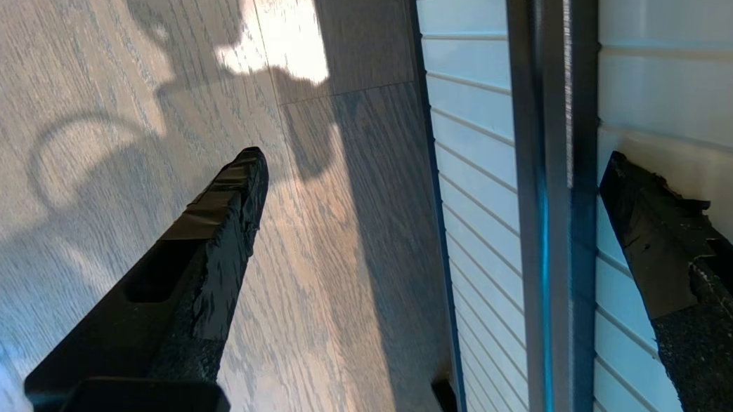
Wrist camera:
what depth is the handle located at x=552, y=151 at around 13 centimetres
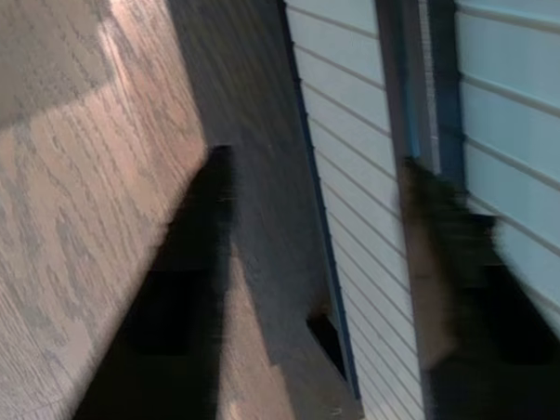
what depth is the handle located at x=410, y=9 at around 18 centimetres
